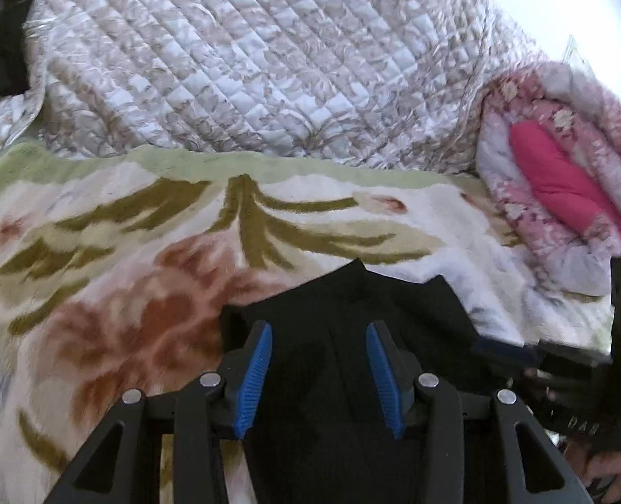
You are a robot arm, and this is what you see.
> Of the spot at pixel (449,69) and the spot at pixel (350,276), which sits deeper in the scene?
The spot at pixel (449,69).
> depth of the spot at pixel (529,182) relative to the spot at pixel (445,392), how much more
Approx. 33.9 centimeters.
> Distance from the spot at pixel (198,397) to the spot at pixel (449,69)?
Approx. 56.9 centimeters.
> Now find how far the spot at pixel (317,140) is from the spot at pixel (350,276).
Approx. 26.8 centimeters.
